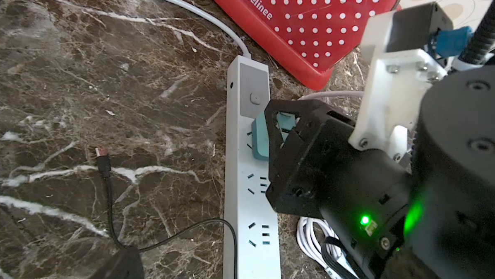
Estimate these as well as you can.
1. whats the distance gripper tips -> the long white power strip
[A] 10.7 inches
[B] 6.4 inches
B
